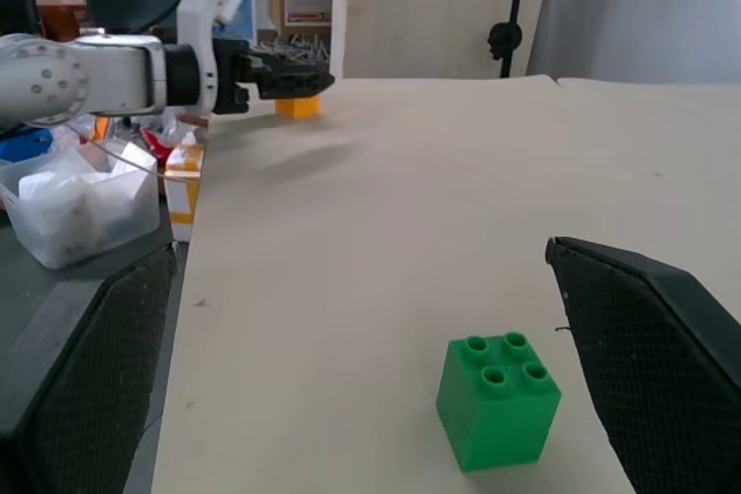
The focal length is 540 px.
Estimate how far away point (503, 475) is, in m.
0.200
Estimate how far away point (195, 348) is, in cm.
25.4
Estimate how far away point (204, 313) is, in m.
0.275
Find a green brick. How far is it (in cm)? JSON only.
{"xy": [498, 395], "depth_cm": 18.5}
